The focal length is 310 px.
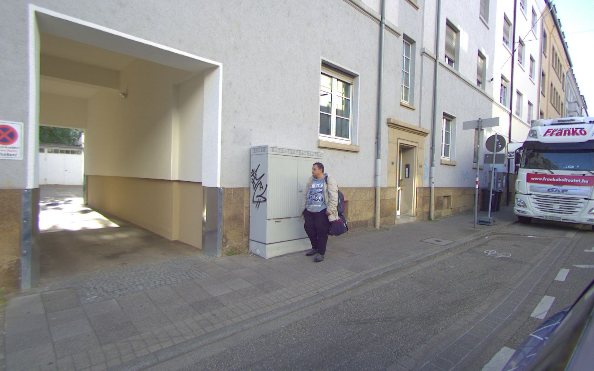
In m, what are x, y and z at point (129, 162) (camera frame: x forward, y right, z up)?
(8.31, -4.43, 0.51)

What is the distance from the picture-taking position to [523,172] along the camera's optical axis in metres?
10.8

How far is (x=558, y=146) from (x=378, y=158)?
677 cm

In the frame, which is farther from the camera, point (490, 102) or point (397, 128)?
point (490, 102)

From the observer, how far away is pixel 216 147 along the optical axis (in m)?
5.12

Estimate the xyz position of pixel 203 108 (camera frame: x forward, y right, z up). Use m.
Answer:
(5.39, -1.58, 1.25)

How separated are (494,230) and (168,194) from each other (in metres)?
8.84

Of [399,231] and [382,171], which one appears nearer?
[399,231]

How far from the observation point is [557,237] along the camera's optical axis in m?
8.27

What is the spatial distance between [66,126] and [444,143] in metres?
15.0

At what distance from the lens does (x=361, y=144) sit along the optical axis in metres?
7.84

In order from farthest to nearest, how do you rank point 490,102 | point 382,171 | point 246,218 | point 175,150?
point 490,102 → point 382,171 → point 175,150 → point 246,218

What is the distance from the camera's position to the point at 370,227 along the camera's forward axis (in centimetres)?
813

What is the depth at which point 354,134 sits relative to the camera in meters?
7.81

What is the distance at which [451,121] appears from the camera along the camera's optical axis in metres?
12.5

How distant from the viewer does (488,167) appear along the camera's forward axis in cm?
1537

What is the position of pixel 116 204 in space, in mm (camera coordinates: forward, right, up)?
(9492, -5465, -657)

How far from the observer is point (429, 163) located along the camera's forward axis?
1070cm

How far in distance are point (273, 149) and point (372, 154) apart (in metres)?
3.92

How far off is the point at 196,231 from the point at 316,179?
3.47m

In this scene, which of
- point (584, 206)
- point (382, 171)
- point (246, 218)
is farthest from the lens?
point (584, 206)

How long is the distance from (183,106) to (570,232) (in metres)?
11.3

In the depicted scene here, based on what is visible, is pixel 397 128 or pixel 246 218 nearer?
pixel 246 218
